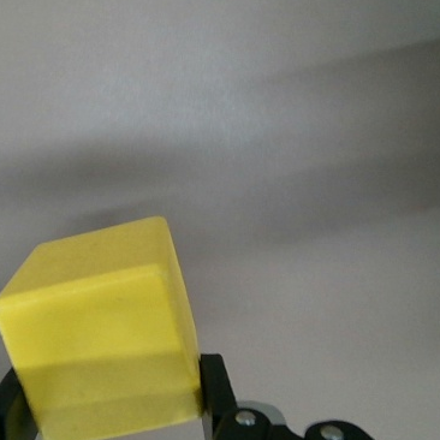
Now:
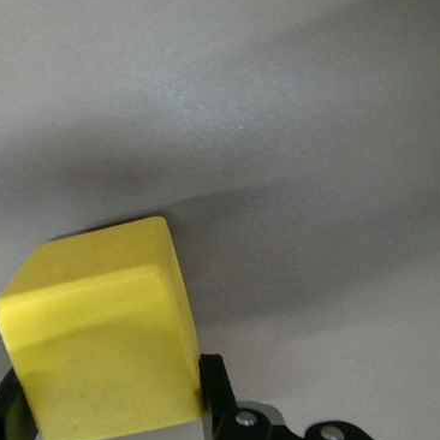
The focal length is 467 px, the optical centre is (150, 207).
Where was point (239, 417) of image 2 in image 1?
on the gripper
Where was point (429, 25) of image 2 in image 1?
[396, 81]
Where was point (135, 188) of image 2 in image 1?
[194, 153]
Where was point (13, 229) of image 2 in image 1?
[109, 166]
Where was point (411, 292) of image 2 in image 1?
[359, 250]
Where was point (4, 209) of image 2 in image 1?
[105, 153]
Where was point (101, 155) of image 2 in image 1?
[176, 128]
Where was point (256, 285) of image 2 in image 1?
[261, 229]
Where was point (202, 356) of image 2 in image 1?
on the gripper
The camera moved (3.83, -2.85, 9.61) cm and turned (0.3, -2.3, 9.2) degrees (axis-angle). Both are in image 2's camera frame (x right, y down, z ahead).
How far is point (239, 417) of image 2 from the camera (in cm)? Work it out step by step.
In image 1: it moves with the camera, so can't triangulate
Estimated depth ≈ 11.4 cm
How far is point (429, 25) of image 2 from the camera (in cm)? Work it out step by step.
In image 1: (396, 81)
Lens distortion: small
Corrected for the turn = (396, 81) rotated by (-0.3, 2.3, -9.2) degrees = (396, 41)
Shift in x = 396 - 429 = -33 px
Pixels from centre = 396 - 150 = 246 px
Depth = (focal length × move right - pixels from centre × move ahead) / shift = (467 × 3.83 - 246 × 9.61) / (-33) = (1788.61 - 2364.06) / (-33) = -575.45 / (-33) = 17.4 cm
